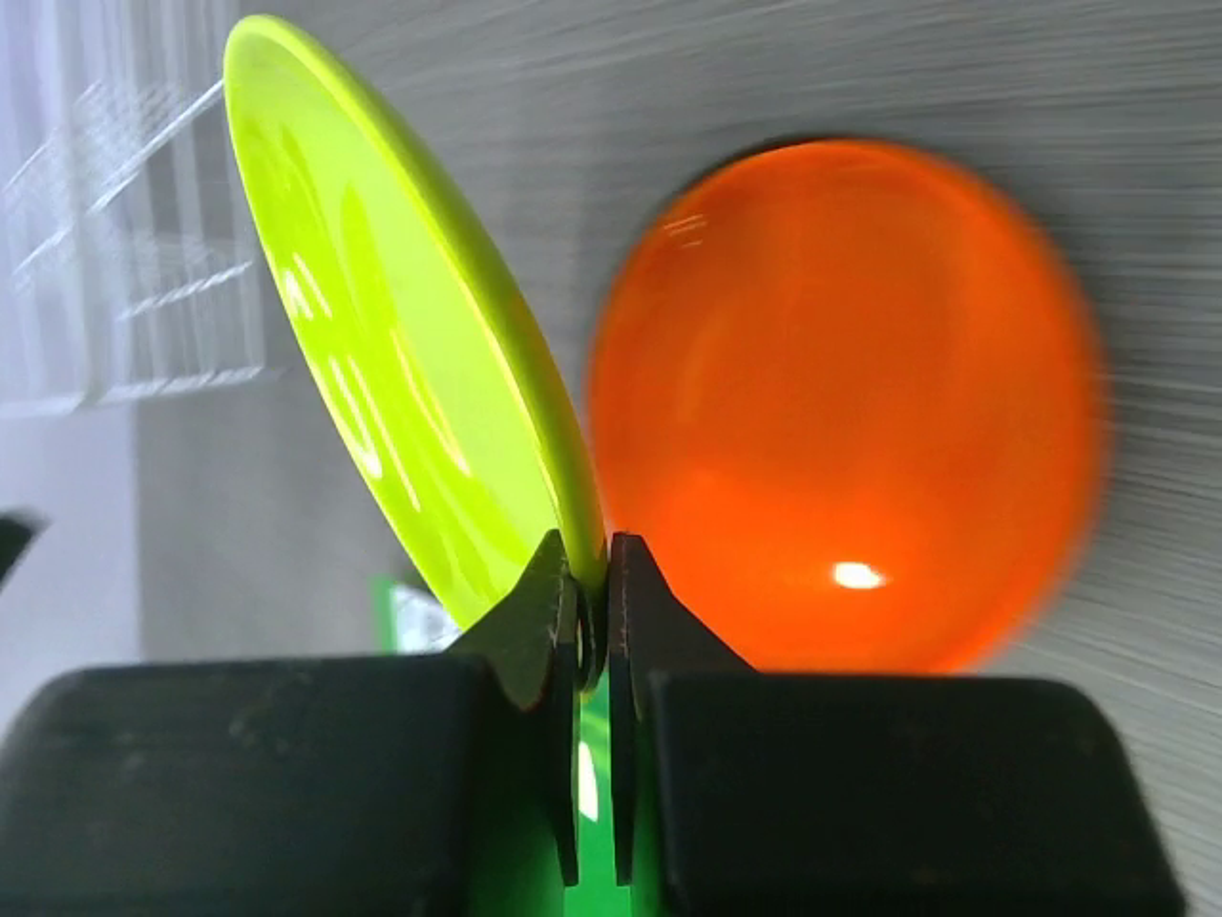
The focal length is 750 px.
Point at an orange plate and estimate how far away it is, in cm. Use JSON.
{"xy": [846, 381], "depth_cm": 20.8}
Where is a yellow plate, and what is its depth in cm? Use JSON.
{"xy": [417, 333], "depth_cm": 18.2}
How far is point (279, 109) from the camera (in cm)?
15.8
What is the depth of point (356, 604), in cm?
42.6
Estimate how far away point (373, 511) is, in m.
0.404
